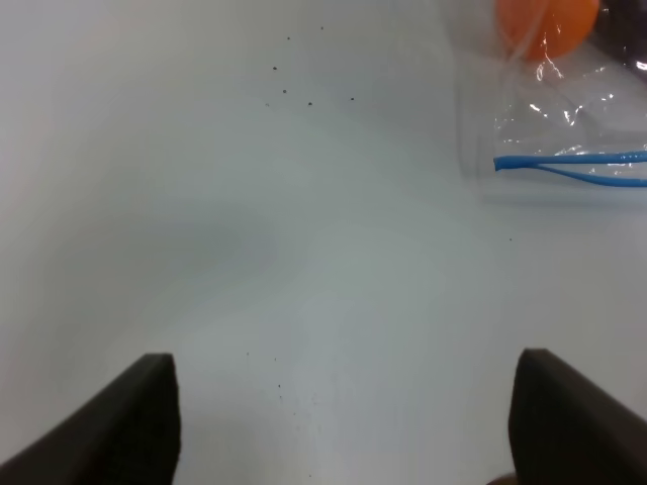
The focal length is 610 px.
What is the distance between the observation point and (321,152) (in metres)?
0.462

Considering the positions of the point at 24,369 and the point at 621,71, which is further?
the point at 621,71

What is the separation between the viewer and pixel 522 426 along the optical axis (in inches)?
4.65

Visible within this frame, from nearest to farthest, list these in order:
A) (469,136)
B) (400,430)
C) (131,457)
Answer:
1. (131,457)
2. (400,430)
3. (469,136)

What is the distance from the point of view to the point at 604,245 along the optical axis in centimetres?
42.5

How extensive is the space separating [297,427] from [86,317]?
0.152m

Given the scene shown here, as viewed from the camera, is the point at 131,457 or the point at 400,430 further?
the point at 400,430

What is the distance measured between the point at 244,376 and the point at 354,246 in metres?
0.116

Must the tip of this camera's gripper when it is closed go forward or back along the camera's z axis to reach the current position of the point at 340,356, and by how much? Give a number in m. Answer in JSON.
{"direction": "forward", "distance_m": 0.258}

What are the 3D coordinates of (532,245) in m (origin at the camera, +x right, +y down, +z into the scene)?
(0.140, -0.001, 0.425)

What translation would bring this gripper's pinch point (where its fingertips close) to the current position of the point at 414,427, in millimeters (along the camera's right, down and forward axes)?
(47, 77, 238)

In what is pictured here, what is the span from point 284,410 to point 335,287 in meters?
0.087

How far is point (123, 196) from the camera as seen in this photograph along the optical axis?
0.441 metres

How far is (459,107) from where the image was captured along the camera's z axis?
0.482 metres

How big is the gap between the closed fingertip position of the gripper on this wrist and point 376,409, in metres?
0.253

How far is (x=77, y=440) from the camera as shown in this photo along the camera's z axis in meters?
0.089

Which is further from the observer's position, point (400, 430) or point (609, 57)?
point (609, 57)

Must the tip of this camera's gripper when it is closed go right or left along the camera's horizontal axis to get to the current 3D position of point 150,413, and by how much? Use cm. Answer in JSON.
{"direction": "left", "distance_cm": 3.4}

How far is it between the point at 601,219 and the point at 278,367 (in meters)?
0.249

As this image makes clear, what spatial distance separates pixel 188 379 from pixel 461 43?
340mm

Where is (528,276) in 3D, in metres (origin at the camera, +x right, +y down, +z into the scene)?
(0.133, 0.020, 0.412)

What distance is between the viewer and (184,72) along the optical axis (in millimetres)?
490

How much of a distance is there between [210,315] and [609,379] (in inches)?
9.78

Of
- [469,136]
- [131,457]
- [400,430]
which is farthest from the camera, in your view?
[469,136]

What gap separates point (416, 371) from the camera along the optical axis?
0.378 meters

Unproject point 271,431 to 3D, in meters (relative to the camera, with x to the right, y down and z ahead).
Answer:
(-0.034, 0.108, 0.360)

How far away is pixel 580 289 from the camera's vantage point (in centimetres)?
40.7
